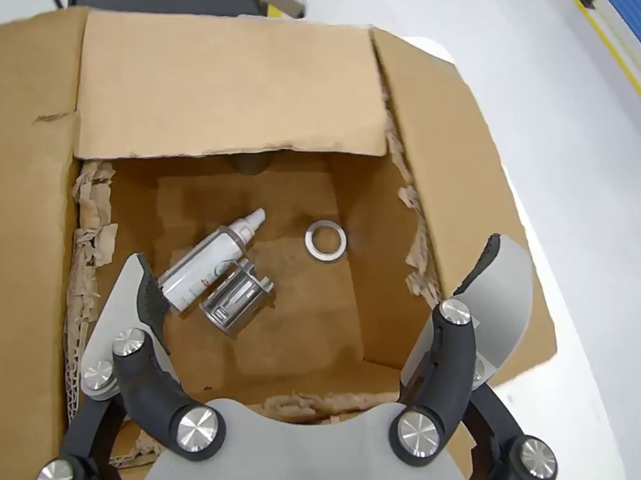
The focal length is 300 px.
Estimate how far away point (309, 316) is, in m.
0.330
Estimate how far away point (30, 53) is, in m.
0.195
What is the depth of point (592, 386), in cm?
38.0
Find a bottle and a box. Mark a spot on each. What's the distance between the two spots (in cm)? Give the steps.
Bottle: at (211, 262), depth ≈ 29.7 cm
Box: at (234, 90), depth ≈ 22.4 cm
Gap in the image plane ≈ 14.3 cm
Depth gap = 29.7 - 22.4 = 7.3 cm
Straight-line distance = √(gap in the image plane² + depth gap²) = √(14.3² + 7.3²) = 16.1 cm
